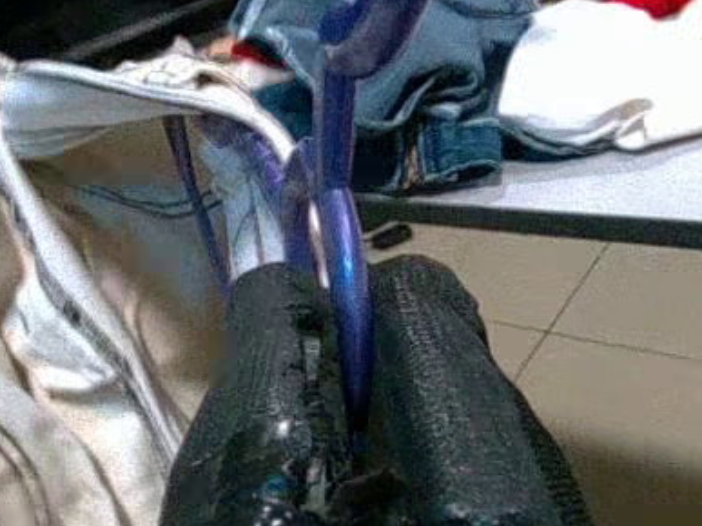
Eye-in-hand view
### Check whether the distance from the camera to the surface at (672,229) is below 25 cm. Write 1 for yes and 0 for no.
0

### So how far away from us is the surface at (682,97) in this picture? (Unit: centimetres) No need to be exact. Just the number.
41

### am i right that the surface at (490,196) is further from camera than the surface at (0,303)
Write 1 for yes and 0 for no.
1

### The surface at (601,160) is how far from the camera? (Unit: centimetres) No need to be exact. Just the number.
42

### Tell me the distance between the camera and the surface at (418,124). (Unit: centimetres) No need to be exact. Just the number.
43

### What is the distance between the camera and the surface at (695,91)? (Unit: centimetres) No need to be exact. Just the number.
41

